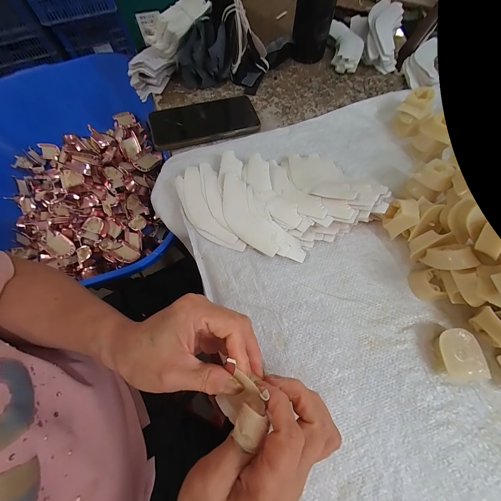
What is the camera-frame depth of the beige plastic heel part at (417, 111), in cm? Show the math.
Edges: (431, 87), (398, 132)
Physical span parallel to the image plane ≈ 8.4 cm
Span in pixels = √((431 - 398)² + (132 - 87)²) = 56 px
Focal length ≈ 230 px
Depth = focal length · physical span / span in pixels = 230 · 8.4 / 56 = 34.5 cm
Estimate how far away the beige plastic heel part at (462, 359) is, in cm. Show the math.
Edges: (449, 329), (472, 382)
Physical span parallel to the image plane ≈ 5.8 cm
Span in pixels = √((472 - 449)² + (382 - 329)²) = 58 px
Depth = focal length · physical span / span in pixels = 230 · 5.8 / 58 = 23.0 cm
